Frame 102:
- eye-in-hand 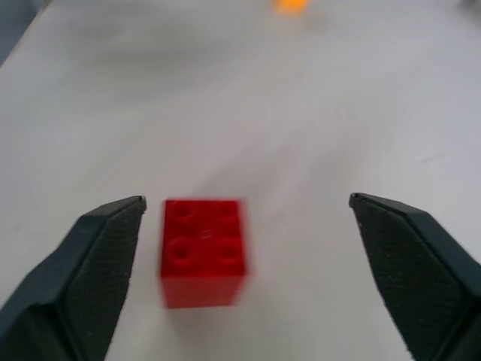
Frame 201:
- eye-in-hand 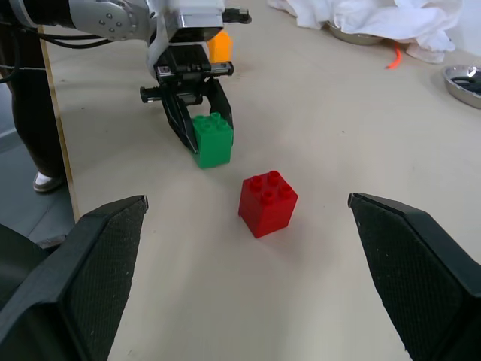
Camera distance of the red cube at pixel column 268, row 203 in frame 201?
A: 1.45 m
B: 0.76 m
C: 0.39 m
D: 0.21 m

D: 0.21 m

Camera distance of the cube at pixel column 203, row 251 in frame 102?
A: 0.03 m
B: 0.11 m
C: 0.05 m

B: 0.11 m

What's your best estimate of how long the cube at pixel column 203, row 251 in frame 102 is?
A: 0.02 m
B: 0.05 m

B: 0.05 m

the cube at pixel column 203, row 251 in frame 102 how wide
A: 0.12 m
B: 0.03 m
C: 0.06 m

B: 0.03 m

